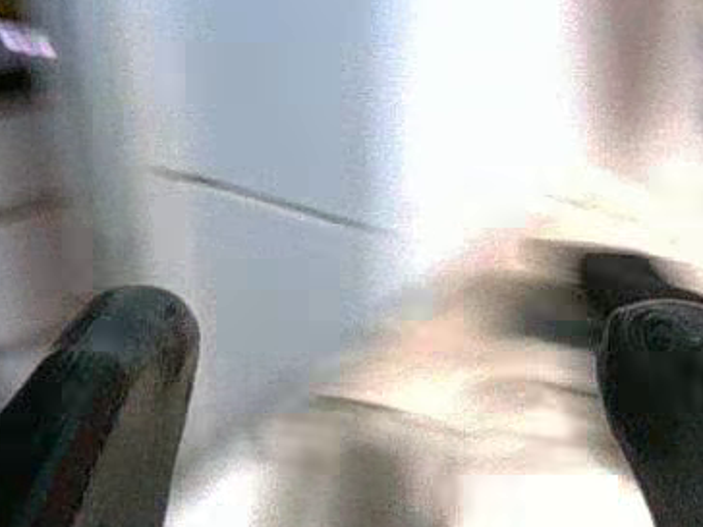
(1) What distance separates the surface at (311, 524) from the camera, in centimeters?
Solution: 17.3 cm
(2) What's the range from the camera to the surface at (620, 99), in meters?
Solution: 0.489 m
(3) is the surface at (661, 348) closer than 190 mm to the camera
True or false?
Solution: True
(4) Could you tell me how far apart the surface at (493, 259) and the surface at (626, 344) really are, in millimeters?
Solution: 166 mm
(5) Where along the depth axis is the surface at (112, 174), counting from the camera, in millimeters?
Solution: 380 mm
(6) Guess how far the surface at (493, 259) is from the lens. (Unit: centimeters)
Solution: 26.2 cm
